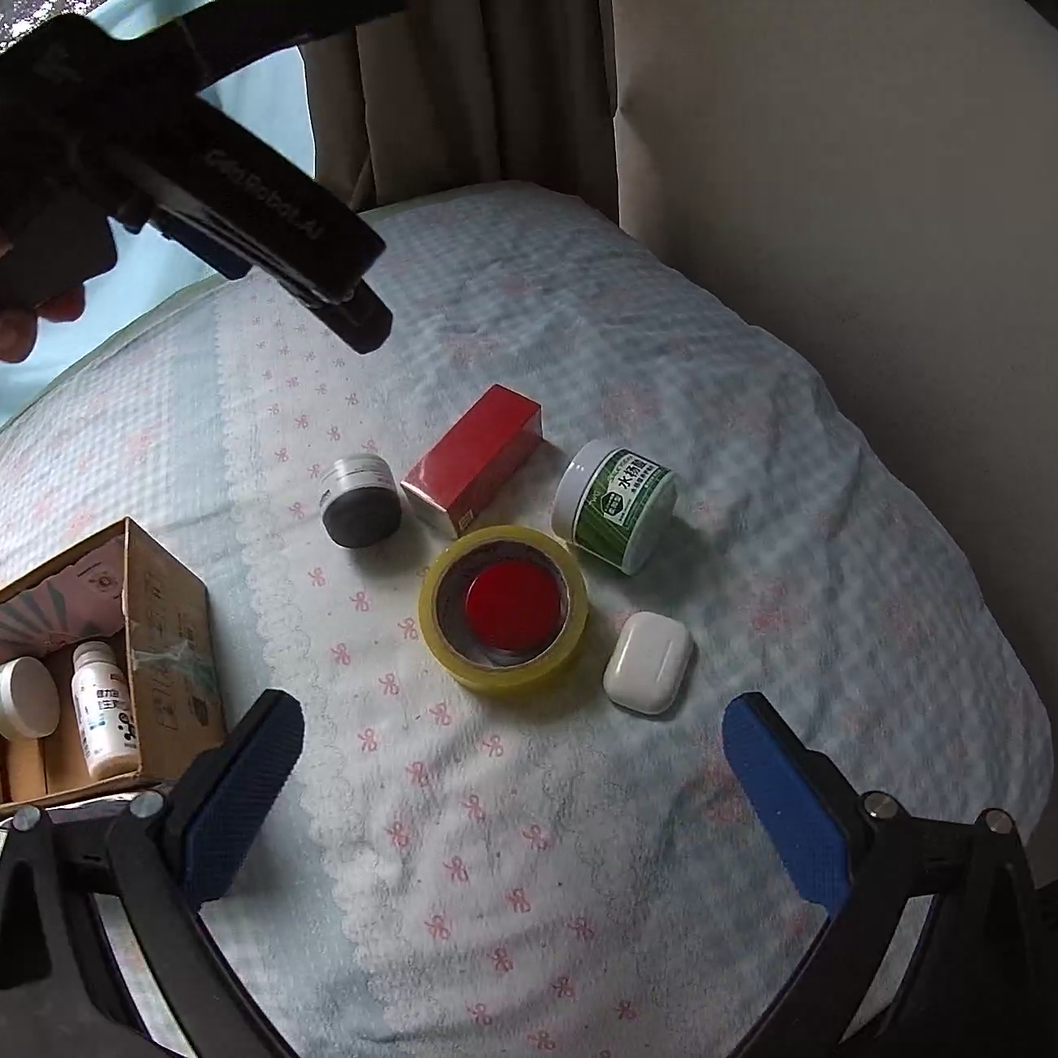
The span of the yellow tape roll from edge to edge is 10 cm.
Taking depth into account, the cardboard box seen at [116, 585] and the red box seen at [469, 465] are 28 cm apart.
